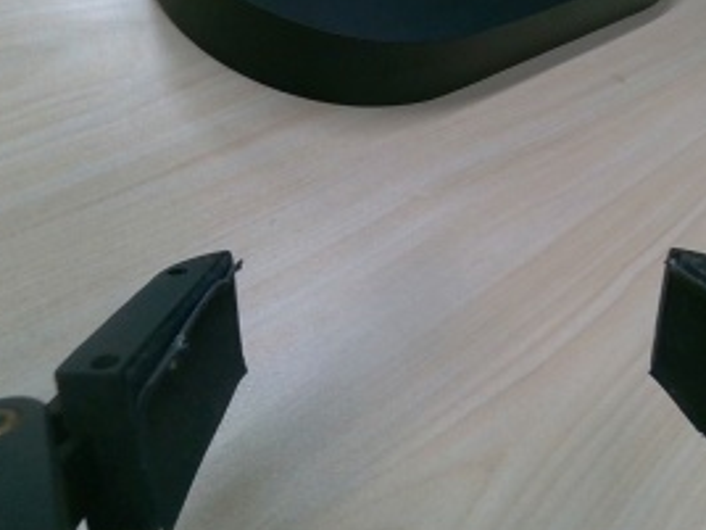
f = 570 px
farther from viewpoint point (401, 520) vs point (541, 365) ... point (541, 365)
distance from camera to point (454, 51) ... 19.3 centimetres
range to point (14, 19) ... 19.1 centimetres
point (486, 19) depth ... 24.4 centimetres
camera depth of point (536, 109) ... 22.3 centimetres
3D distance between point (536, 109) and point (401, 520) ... 16.2 centimetres
